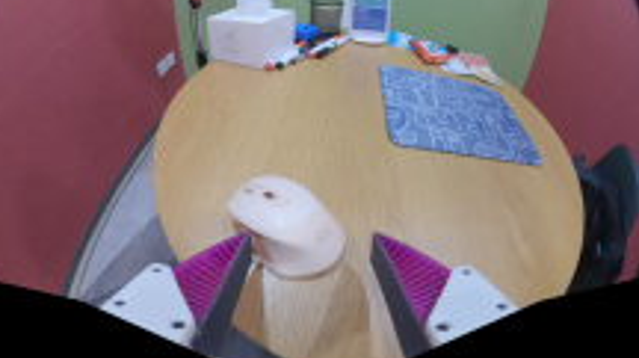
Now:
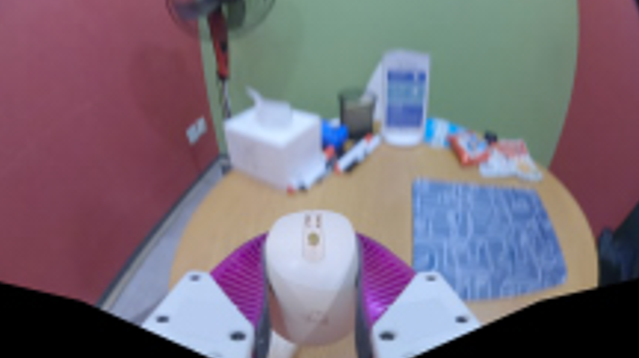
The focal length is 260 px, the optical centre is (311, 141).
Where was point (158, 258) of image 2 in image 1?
[132, 194]
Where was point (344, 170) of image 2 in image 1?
[316, 54]
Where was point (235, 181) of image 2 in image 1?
[214, 68]
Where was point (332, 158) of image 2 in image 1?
[305, 47]
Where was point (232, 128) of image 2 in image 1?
[213, 19]
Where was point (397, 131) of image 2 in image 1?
[363, 33]
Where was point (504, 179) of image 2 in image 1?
[464, 75]
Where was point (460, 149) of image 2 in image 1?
[421, 49]
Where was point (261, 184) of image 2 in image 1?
[240, 67]
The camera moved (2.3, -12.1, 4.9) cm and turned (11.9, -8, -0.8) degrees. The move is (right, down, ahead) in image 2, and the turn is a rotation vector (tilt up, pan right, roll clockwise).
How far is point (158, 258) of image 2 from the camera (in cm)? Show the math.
Match in image 1: (132, 194)
Lens distortion: too large to triangulate
Estimated depth ≈ 105.6 cm
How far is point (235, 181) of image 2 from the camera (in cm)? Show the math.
Match in image 1: (214, 68)
Lens distortion: too large to triangulate
Estimated depth ≈ 46.9 cm
